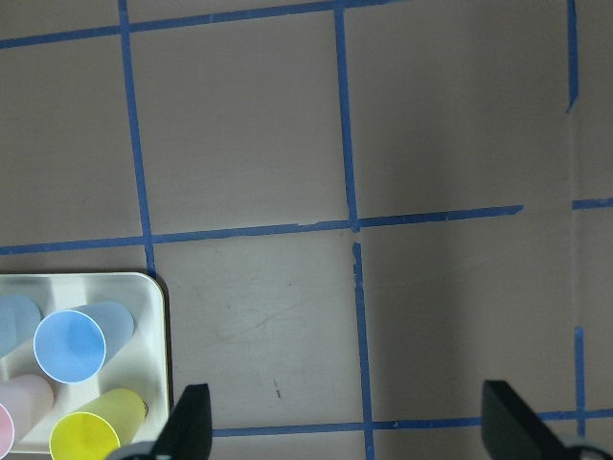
| range to the spot at pixel x=78, y=345 | 49.9 cm |
| range to the spot at pixel x=206, y=198 | 50.8 cm |
| range to the spot at pixel x=369, y=341 | 51.1 cm |
